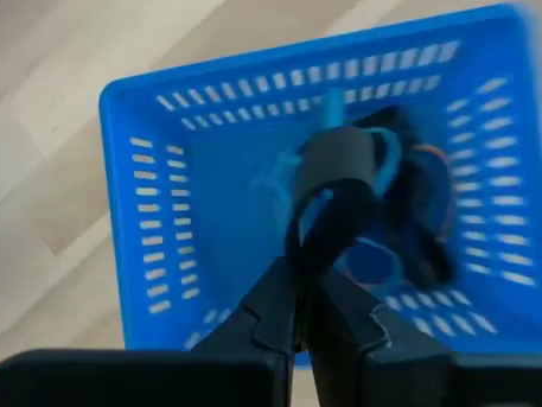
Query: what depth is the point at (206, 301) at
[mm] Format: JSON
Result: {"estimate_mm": 192}
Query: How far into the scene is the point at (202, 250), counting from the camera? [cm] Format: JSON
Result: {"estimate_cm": 19.5}
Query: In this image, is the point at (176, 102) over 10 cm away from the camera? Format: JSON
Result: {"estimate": true}
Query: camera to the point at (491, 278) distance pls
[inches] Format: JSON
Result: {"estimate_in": 6.0}
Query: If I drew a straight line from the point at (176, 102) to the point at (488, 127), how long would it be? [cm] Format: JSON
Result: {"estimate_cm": 12.3}
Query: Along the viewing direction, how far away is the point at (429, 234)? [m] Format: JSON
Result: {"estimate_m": 0.170}
